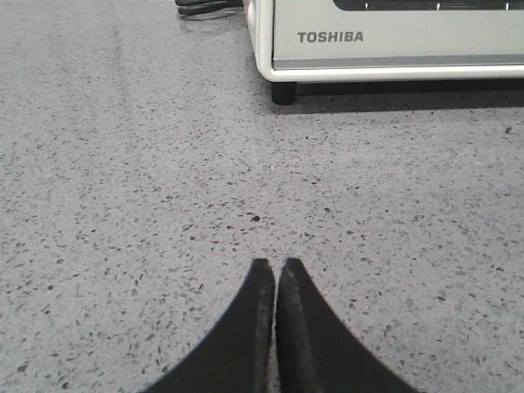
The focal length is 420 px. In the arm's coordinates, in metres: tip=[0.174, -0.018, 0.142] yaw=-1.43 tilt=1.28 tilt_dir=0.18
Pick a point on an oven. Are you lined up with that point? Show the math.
Oven: at (406, 40)
Where the gripper would land, going straight down: (283, 363)
Gap right in the image ≈ 0.077 m
Gap up in the image ≈ 0.181 m
Image right, in the arm's axes = (cos(yaw), sin(yaw)) = (cos(-1.43), sin(-1.43)) = (0.140, -0.990)
Image up, in the arm's axes = (-sin(yaw), cos(yaw)) = (0.990, 0.140)
Move = gap right * image right + gap up * image up = 0.077 * (0.140, -0.990) + 0.181 * (0.990, 0.140) = (0.190, -0.051) m
New position = tip + move = (0.174, -0.018) + (0.190, -0.051) = (0.364, -0.069) m
Length of the move = sqrt(0.190^2 + (-0.051)^2) = 0.197 m
Lined up (within 0.02 m)? 0.197 >= 0.02, so no
